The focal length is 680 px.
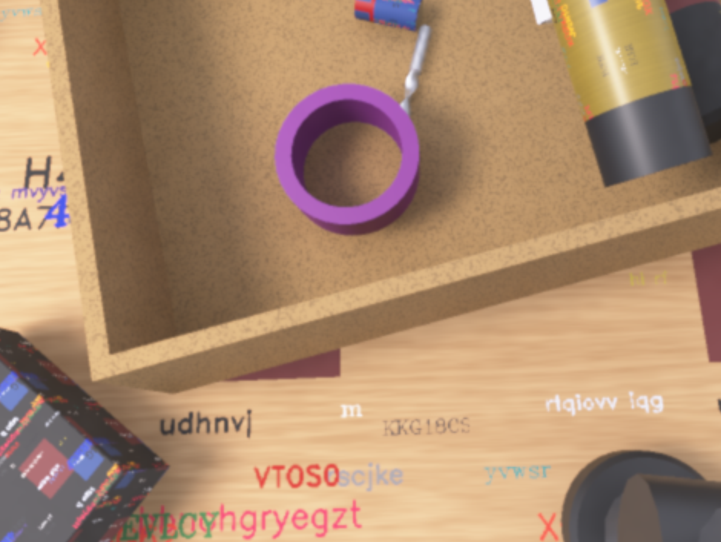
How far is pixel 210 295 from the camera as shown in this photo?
0.501 meters

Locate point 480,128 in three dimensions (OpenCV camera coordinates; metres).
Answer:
(0.092, -0.109, 0.510)

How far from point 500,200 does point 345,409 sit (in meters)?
0.187

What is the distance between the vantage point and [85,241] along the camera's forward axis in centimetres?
39.3

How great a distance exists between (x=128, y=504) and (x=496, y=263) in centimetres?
28.4

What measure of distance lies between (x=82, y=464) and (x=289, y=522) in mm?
138

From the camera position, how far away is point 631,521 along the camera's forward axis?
0.317 metres

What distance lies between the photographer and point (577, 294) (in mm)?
477

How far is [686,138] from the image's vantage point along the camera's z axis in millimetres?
352

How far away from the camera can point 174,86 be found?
54.5cm

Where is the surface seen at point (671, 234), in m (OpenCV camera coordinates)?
(0.184, -0.022, 0.396)

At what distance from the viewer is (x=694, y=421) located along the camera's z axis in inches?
17.72

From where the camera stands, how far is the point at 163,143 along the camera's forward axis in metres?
0.534

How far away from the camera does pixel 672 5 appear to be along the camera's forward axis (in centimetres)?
45.4

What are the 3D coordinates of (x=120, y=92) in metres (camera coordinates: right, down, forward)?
(-0.179, -0.134, 0.511)
